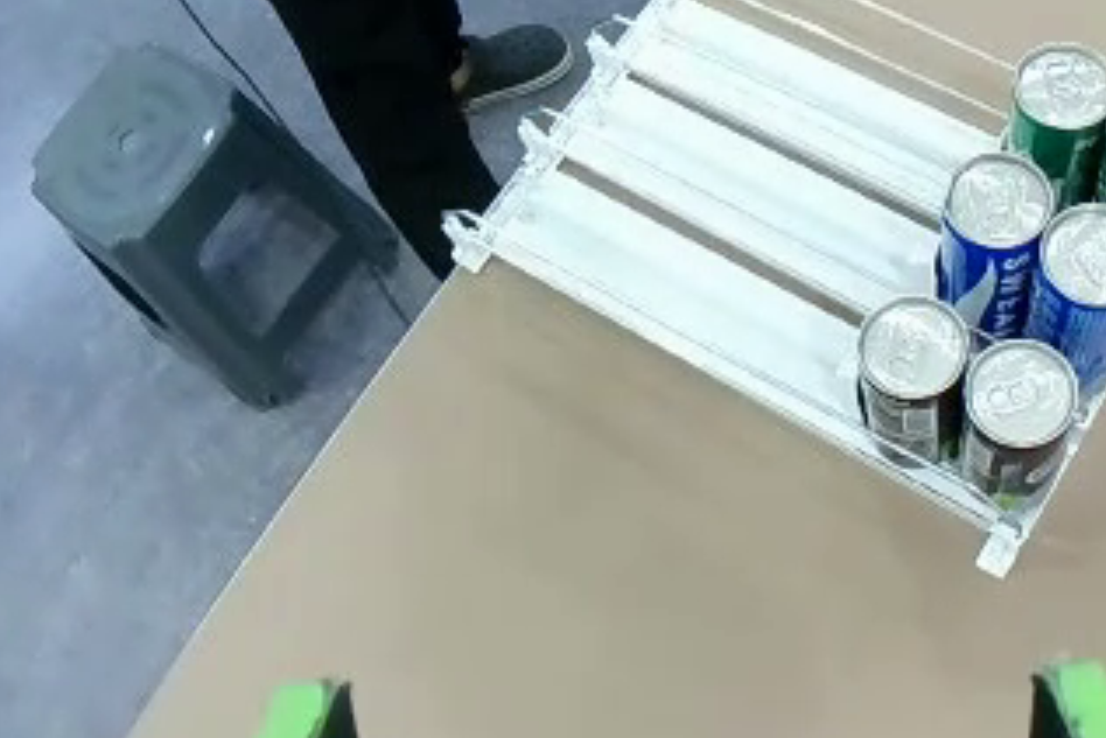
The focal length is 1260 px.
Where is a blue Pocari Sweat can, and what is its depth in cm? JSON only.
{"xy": [999, 190], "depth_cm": 57.5}
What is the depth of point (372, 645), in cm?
67.8
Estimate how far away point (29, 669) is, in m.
1.65
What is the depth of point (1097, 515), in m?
0.65
